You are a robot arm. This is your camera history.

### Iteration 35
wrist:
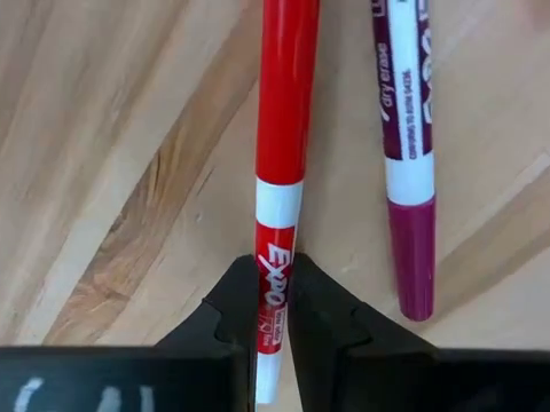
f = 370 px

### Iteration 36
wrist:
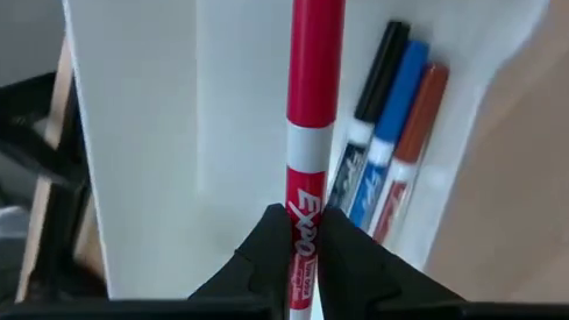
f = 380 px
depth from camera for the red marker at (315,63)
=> 7.4 centimeters
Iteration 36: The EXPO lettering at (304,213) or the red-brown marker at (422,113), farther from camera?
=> the red-brown marker
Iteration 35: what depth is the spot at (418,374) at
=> 4.1 centimeters
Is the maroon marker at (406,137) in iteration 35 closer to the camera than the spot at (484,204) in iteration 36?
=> yes
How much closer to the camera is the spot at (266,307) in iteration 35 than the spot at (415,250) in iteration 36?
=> 11.4 centimeters
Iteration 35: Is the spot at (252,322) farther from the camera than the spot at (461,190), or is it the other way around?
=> the spot at (461,190)
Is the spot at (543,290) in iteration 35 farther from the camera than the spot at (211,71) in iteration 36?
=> no
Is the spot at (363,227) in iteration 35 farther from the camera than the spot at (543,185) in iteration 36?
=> no
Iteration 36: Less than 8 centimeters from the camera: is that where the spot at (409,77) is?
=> no
